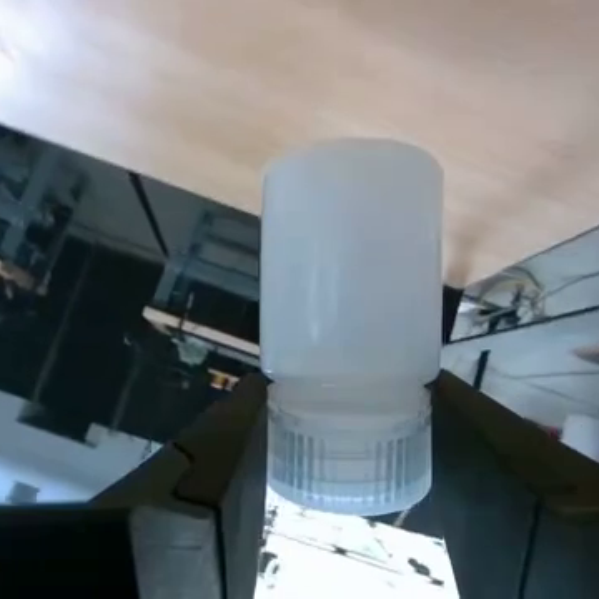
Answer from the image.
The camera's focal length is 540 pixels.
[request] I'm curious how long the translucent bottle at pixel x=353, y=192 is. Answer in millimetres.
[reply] around 72 millimetres
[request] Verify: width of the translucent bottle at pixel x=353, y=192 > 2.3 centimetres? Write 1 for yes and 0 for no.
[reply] 1
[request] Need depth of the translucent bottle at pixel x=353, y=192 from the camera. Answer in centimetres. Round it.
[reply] around 11 centimetres
